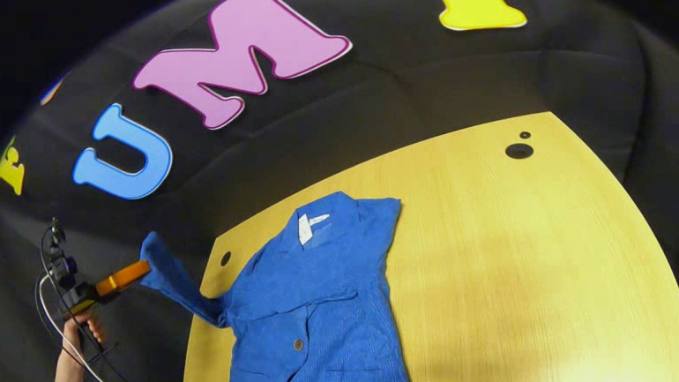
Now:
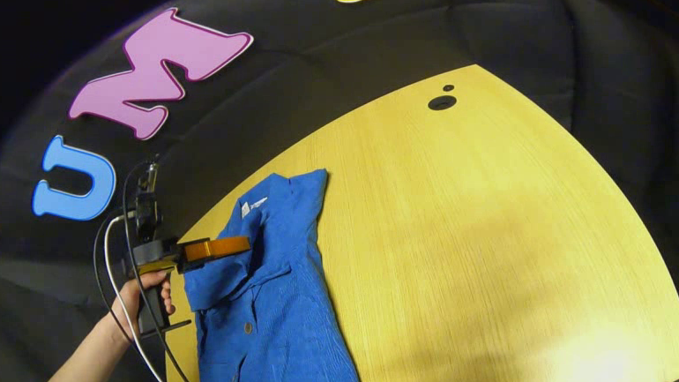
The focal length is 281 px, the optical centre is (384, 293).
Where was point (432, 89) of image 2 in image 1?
[507, 131]
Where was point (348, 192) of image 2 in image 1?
[419, 226]
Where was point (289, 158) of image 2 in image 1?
[355, 177]
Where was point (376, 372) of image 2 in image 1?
out of view
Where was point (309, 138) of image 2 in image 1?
[378, 159]
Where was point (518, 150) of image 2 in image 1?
[583, 210]
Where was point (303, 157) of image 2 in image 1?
[371, 179]
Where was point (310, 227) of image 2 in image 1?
[382, 257]
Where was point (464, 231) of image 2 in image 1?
[530, 282]
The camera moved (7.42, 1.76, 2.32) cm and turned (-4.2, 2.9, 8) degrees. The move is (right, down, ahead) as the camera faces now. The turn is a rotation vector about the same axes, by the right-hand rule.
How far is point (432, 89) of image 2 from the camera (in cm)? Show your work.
In image 1: (507, 131)
Lens distortion: too large to triangulate
Depth: about 41.8 cm
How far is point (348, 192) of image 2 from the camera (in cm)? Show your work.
In image 1: (419, 226)
Lens distortion: too large to triangulate
Depth: about 43.3 cm
